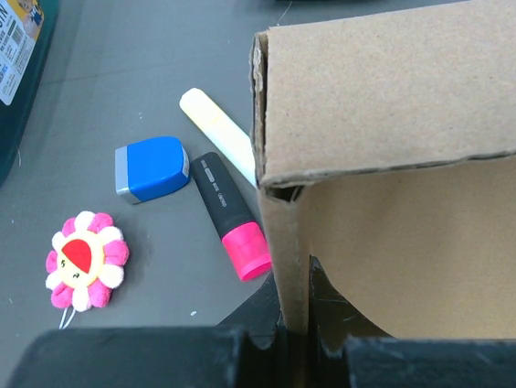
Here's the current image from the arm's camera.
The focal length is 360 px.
- Measure the width of the pink-capped marker at 240,233 from the image.
- 0.026 m
- For a 0.07 m opening, is the blue eraser at 152,165 narrow enough?
[1] No
[2] Yes
- [2] Yes
- Depth-wise, the box at 418,133 or the blue eraser at 152,165: which comes first?
[1] the blue eraser
[2] the box
- [2] the box
